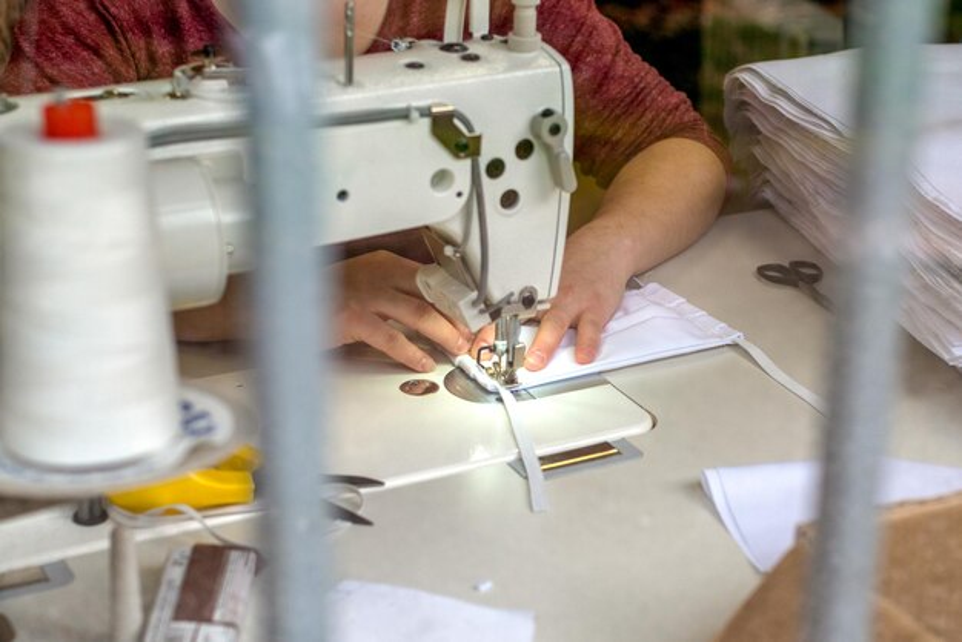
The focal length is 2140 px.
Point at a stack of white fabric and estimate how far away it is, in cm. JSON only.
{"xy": [818, 158], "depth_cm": 180.2}
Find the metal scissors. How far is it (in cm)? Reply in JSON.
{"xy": [796, 278], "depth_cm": 180.4}
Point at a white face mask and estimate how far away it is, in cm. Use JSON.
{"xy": [646, 341], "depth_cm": 168.6}
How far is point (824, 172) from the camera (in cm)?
180.0
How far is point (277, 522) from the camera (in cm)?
88.9
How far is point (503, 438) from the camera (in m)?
1.557
